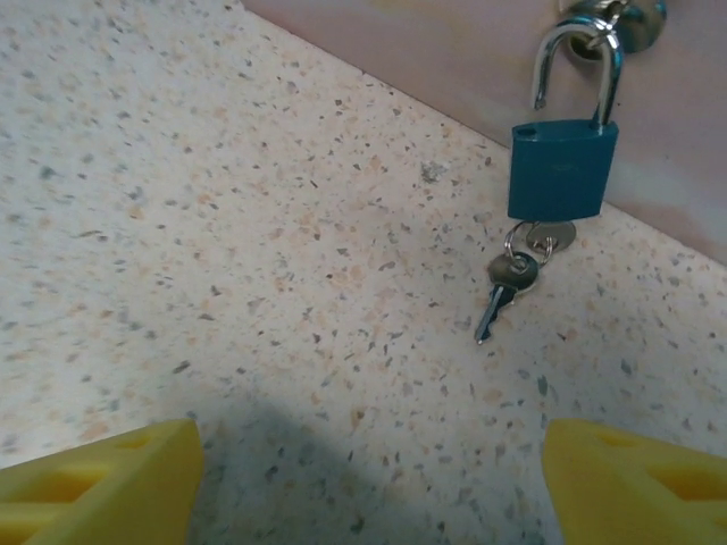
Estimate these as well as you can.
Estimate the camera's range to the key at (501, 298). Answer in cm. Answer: 12.9 cm
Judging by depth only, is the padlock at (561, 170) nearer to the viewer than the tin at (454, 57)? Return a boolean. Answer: true
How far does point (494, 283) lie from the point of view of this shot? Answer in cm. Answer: 13.1 cm
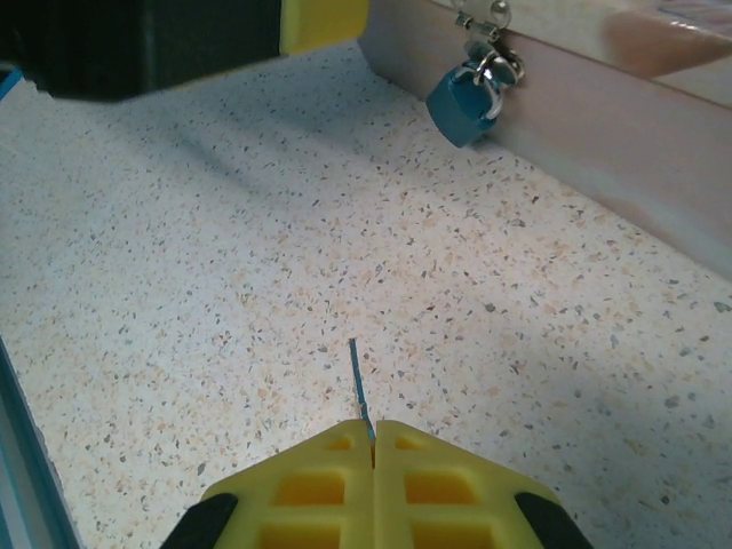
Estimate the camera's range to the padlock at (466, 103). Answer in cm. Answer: 15.7 cm
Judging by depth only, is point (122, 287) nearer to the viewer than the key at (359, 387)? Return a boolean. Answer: false
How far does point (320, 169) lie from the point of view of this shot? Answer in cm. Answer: 23.4 cm
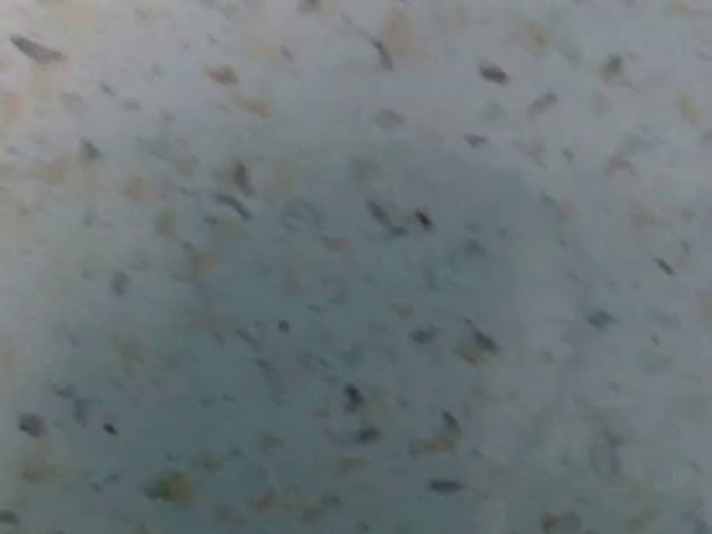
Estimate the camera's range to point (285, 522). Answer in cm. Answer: 9.2 cm
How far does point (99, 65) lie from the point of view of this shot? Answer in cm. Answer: 9.2 cm
